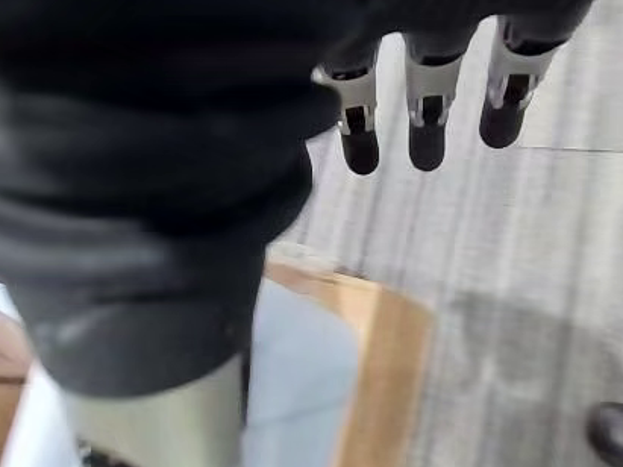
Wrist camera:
What's the depth to pixel column 587, row 129?
60.7 cm, roughly.
How far is pixel column 572, row 159 from pixel column 366, row 393?
Straight line: 39.6 cm.
Please report the distance between the lens and pixel column 185, row 166.
Roughly 6.2 cm from the viewpoint.
